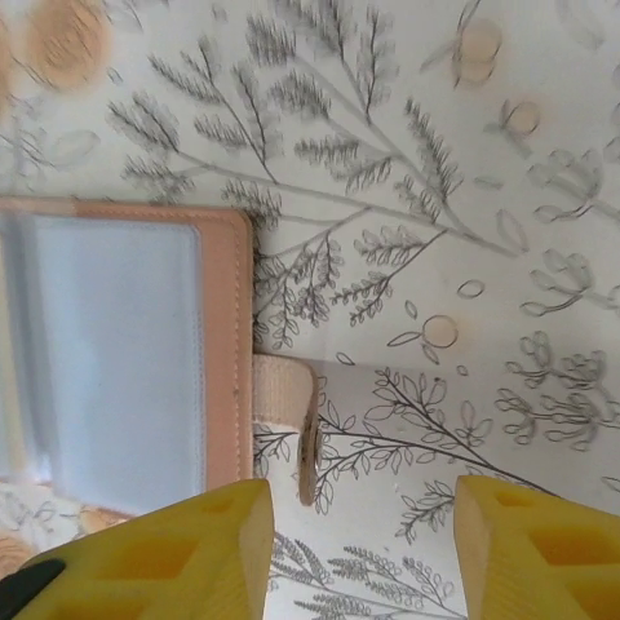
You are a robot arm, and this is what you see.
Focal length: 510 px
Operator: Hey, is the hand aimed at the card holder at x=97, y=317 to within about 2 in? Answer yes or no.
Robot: No
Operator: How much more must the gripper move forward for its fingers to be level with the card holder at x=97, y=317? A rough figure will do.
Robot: That'd be 8 cm.
